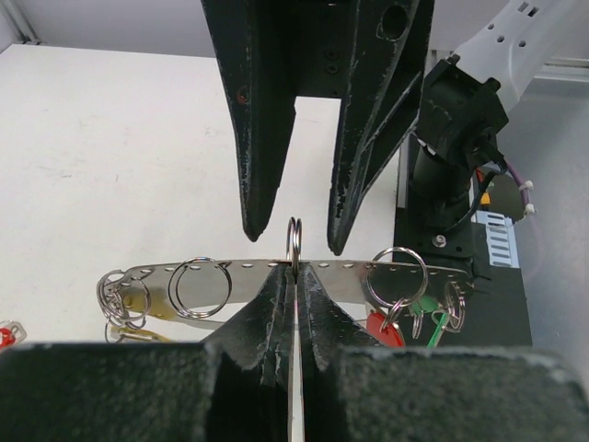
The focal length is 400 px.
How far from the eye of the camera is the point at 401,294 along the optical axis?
6.50 inches

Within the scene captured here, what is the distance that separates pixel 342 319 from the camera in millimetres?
91

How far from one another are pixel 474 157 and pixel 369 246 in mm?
135

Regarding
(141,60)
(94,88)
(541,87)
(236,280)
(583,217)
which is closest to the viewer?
(236,280)

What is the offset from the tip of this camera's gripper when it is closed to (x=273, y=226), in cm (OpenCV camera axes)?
(-2.4, -1.3, 29.3)

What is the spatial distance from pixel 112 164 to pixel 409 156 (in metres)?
0.38

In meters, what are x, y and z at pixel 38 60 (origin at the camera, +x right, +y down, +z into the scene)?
(-0.433, -0.271, 0.676)

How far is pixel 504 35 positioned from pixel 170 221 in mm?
377

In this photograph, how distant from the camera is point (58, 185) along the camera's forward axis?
497mm

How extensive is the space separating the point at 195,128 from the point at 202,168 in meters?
0.08

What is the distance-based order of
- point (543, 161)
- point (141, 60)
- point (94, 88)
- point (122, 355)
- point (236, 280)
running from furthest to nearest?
point (141, 60) → point (94, 88) → point (543, 161) → point (236, 280) → point (122, 355)

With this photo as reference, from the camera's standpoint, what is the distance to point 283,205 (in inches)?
18.09

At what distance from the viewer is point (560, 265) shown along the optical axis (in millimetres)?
401

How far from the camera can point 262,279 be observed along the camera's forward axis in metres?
0.15

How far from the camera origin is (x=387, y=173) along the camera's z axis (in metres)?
0.49

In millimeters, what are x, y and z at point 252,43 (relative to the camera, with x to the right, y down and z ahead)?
(-14, -60, 136)

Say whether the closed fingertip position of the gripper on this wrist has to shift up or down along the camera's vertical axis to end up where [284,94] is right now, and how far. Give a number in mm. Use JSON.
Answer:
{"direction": "up", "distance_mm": 74}

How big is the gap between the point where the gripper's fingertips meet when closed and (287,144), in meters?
0.06

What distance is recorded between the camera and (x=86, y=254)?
1.423 feet

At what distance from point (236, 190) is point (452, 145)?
0.25m

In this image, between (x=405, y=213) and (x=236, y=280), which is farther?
(x=405, y=213)

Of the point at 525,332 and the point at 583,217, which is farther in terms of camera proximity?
the point at 583,217

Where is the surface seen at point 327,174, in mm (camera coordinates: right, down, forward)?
(40, -56, 486)

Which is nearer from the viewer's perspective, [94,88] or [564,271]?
[564,271]

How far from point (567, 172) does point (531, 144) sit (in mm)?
58

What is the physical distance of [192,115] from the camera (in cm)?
56.9

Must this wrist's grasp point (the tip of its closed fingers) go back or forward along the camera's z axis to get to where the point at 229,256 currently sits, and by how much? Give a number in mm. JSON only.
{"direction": "forward", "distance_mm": 275}
